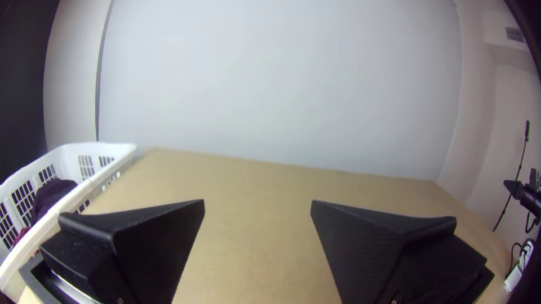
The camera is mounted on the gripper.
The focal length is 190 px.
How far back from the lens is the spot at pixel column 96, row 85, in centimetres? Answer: 57.5 centimetres
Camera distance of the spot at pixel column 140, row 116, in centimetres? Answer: 63.3 centimetres
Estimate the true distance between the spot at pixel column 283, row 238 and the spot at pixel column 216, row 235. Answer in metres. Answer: 0.102 metres
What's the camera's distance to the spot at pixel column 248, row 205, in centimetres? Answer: 35.7 centimetres
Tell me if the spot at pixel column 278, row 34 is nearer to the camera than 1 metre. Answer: yes
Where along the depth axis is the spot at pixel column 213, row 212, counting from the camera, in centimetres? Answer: 32.0 centimetres
